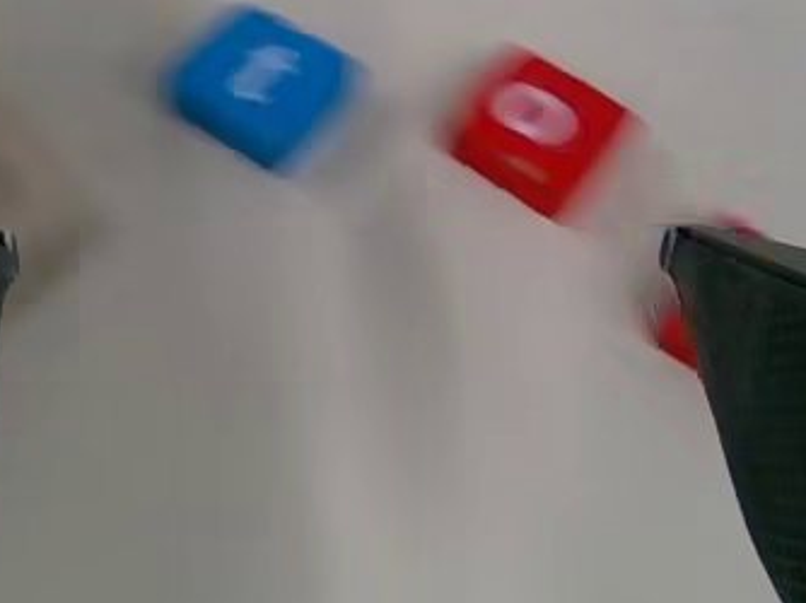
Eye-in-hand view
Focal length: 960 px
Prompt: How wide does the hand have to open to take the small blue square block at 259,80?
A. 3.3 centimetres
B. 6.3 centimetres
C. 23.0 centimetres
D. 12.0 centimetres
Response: A.

